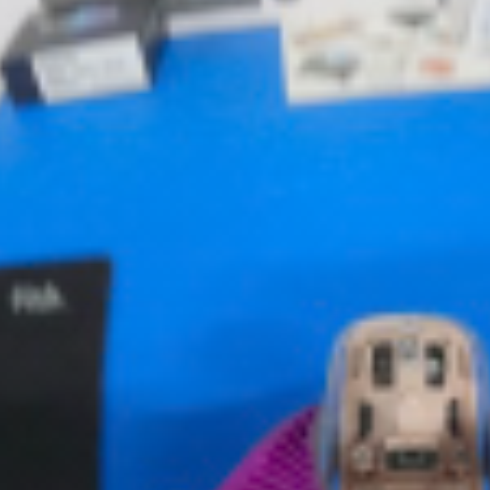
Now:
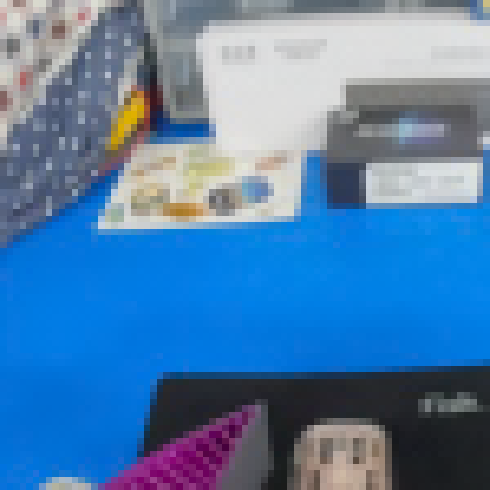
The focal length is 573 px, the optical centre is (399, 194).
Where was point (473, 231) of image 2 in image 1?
[143, 120]
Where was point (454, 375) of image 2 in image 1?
[54, 270]
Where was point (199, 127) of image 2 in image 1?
out of view
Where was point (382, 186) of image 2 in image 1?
[51, 78]
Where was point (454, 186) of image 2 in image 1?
[118, 70]
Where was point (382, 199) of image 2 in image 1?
[57, 93]
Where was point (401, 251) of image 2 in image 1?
[57, 143]
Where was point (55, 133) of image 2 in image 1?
out of view
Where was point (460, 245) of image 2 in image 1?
[114, 131]
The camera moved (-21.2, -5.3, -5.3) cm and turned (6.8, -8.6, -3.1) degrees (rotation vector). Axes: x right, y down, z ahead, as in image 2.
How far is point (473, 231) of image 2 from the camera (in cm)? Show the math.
Same point in image 1: (143, 120)
Lens distortion: too large to triangulate
Estimated depth ≈ 50.8 cm
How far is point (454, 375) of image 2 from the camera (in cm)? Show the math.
Same point in image 1: (54, 270)
Lens distortion: too large to triangulate
Estimated depth ≈ 38.3 cm
